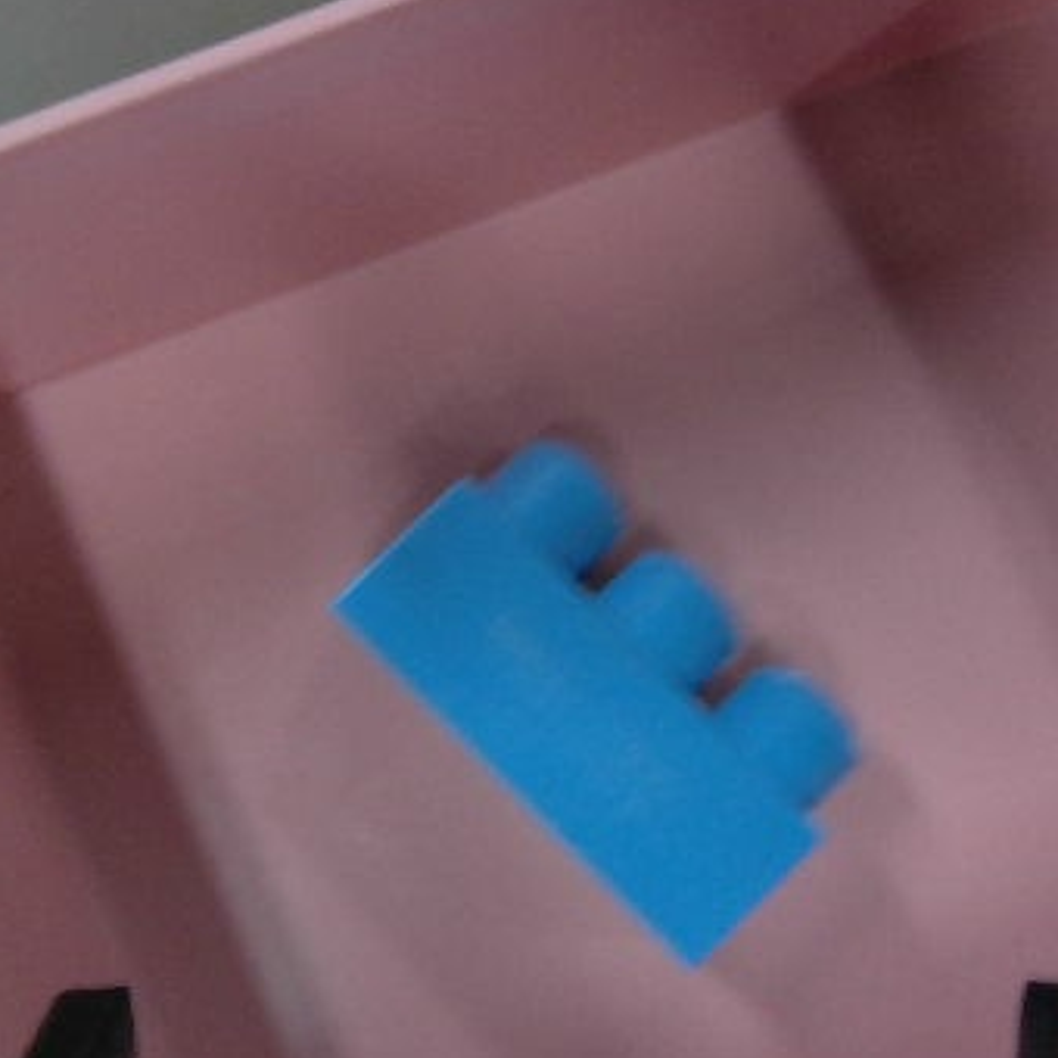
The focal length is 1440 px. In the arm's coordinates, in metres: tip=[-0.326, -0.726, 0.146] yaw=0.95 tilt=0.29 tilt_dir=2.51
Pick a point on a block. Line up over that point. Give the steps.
Block: at (571, 683)
Going straight down, the gripper lands at: (538, 876)
Gap right in the picture: about 0.006 m
Gap up in the picture: about 0.039 m
Picture right, in the arm's axes = (cos(yaw), sin(yaw)) = (cos(0.95), sin(0.95)) = (0.582, 0.813)
Picture up, in the arm's axes = (-sin(yaw), cos(yaw)) = (-0.813, 0.582)
Move = gap right * picture right + gap up * picture up = 0.006 * (0.582, 0.813) + 0.039 * (-0.813, 0.582) = (-0.028, 0.028) m
Target = tip + move = (-0.326, -0.726) + (-0.028, 0.028) = (-0.354, -0.698) m
Distance to move = sqrt((-0.028)^2 + 0.028^2) = 0.040 m
Lined up already (within 0.02 m)? 0.040 >= 0.02, so no
